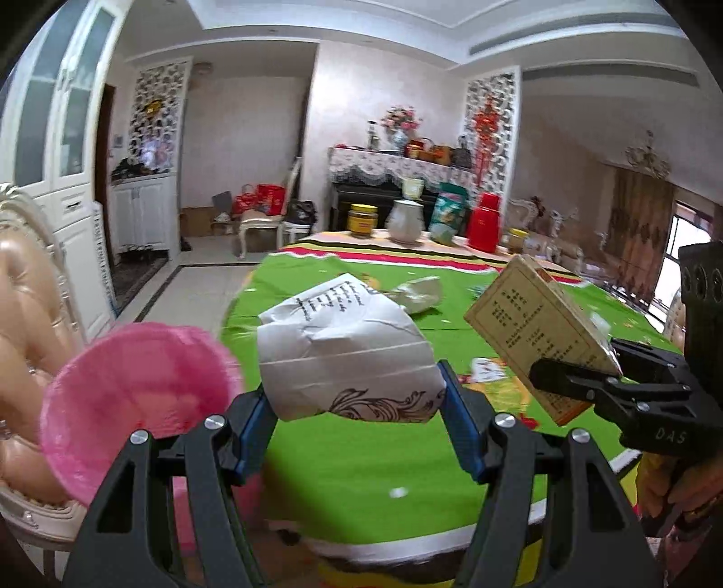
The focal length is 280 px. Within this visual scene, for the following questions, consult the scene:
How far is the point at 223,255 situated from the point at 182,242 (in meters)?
0.665

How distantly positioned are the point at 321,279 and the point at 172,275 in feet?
8.056

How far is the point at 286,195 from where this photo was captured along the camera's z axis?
107.33 inches

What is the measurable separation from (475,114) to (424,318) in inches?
124.95

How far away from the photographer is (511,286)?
0.144 metres

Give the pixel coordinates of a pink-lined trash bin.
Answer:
(136, 403)

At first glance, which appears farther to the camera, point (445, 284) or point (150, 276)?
point (150, 276)

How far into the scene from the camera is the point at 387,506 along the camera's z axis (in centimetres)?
17.2

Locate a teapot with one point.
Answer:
[406,222]

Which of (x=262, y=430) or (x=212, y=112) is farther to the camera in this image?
(x=212, y=112)

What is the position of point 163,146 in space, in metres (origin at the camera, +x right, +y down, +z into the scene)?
(-2.265, -1.742, 2.253)

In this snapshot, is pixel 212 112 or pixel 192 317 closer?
pixel 192 317

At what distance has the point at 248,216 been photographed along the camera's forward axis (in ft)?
8.958

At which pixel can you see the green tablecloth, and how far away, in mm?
(362, 457), 216 mm

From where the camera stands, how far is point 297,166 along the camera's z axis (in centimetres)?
265.9

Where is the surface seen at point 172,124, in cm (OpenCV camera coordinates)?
(-215.3, -198.9, 218.1)

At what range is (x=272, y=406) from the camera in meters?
0.092

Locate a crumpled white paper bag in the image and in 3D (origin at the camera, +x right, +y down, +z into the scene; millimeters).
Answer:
[344, 358], at (-6, 21, 96)

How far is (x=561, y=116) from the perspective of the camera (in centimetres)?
266.6

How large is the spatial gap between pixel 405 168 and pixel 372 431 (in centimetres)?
273.2

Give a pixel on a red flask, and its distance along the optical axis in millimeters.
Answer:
[482,222], 1002 millimeters

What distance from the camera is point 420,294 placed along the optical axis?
1.609 ft
